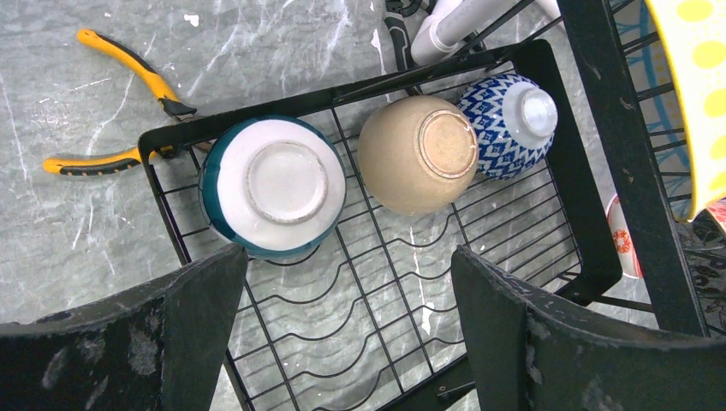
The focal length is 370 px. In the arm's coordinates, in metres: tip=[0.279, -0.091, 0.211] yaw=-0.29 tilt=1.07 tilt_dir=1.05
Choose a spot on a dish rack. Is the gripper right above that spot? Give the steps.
Dish rack: at (343, 342)
Where the gripper would land: (286, 254)
Offset right in the image ~ 0.073 m
Offset up in the image ~ -0.080 m
Image right, in the arm's axes = (cos(yaw), sin(yaw)) = (cos(-0.29), sin(-0.29)) = (0.958, -0.286)
Image up, in the arm's axes = (-sin(yaw), cos(yaw)) = (0.286, 0.958)
Move = offset right * image right + offset up * image up = 0.073 * (0.958, -0.286) + (-0.080) * (0.286, 0.958) = (0.047, -0.098) m
Goal = tip + move = (0.279, -0.091) + (0.047, -0.098) = (0.326, -0.189) m
Distance to move = sqrt(0.047**2 + (-0.098)**2) = 0.109 m
Lined up (within 0.02 m)? 0.109 >= 0.02, so no
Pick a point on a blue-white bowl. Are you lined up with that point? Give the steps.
Blue-white bowl: at (508, 107)
Where the gripper would land: (286, 254)
Offset right in the image ~ 0.209 m
Offset up in the image ~ 0.146 m
Image right, in the arm's axes = (cos(yaw), sin(yaw)) = (cos(-0.29), sin(-0.29)) = (0.958, -0.286)
Image up, in the arm's axes = (-sin(yaw), cos(yaw)) = (0.286, 0.958)
Move = offset right * image right + offset up * image up = 0.209 * (0.958, -0.286) + 0.146 * (0.286, 0.958) = (0.242, 0.080) m
Goal = tip + move = (0.279, -0.091) + (0.242, 0.080) = (0.521, -0.011) m
Distance to move = sqrt(0.242**2 + 0.080**2) = 0.255 m
Lined up (within 0.02 m)? 0.255 >= 0.02, so no
